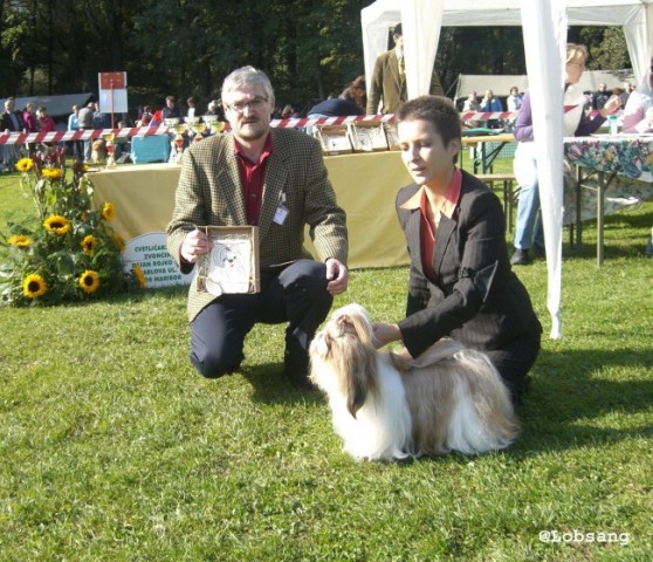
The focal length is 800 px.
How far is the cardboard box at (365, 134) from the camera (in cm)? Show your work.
Edges: (349, 136), (386, 136)
Physical size ~ 27.6 cm
Size in pixels = 386 - 349 = 37 px
Depth = focal length * physical size / size in pixels = 800 * 27.6 / 37 = 596.8 cm
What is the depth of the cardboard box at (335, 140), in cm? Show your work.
Edges: (314, 137), (350, 137)
Physical size ~ 26.0 cm
Size in pixels = 350 - 314 = 36 px
Depth = focal length * physical size / size in pixels = 800 * 26.0 / 36 = 577.8 cm
